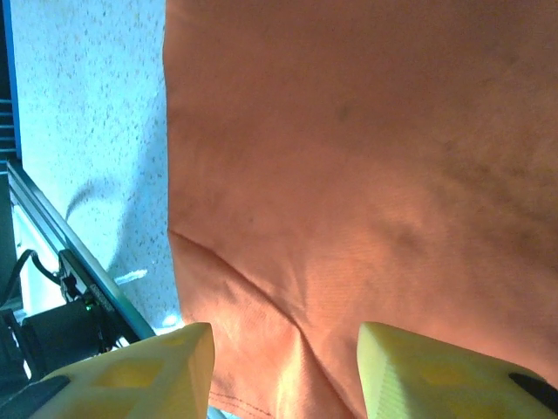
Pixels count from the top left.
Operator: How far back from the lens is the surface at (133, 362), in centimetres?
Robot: It's roughly 7.1 centimetres from the lens.
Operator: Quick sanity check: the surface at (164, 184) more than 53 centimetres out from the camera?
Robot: No
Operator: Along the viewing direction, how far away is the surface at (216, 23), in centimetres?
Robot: The camera is 18.1 centimetres from the surface at (216, 23).
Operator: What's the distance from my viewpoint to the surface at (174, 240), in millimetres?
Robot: About 229 millimetres.
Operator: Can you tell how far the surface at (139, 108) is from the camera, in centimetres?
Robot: Around 24.7 centimetres.
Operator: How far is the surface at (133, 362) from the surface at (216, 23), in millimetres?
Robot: Around 172 millimetres, point to point.
